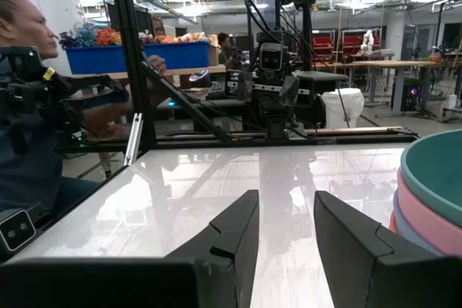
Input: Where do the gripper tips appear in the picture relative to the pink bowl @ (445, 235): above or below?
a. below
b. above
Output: b
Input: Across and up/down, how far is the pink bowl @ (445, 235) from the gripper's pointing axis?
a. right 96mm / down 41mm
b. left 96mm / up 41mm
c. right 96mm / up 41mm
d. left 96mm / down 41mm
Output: a
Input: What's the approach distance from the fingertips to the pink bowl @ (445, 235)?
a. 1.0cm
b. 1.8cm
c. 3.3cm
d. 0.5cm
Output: c
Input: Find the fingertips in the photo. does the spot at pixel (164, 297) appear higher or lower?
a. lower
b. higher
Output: a
